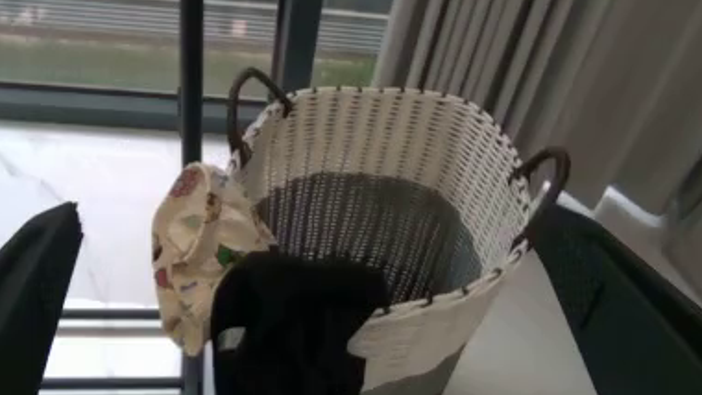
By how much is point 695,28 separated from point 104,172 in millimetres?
1267

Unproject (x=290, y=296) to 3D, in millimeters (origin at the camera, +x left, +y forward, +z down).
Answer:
(49, 476, 79)

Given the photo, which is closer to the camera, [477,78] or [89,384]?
[89,384]

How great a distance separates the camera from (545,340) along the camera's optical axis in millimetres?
1239

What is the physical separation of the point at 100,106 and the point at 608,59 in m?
1.150

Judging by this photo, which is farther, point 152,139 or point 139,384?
point 152,139

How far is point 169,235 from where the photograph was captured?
1.790 feet

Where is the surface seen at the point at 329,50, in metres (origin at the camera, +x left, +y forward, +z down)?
(0.058, 1.489, -0.356)

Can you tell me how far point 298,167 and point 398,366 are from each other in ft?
1.262

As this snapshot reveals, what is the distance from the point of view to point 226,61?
148.4 cm

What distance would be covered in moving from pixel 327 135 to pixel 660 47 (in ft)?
2.743

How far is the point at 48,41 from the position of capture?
137.1 centimetres

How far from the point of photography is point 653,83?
140.9 centimetres

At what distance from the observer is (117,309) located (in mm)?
1007

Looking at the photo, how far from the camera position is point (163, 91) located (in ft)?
4.906

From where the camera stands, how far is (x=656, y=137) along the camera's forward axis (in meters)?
1.487

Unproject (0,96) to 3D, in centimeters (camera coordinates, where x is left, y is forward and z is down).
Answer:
(85.0, 135.8, -24.9)

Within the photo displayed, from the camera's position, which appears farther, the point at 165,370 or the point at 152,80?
the point at 152,80

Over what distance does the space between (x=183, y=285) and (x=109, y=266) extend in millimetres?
643

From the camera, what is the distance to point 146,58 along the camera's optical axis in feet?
4.726

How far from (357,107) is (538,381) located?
0.633m
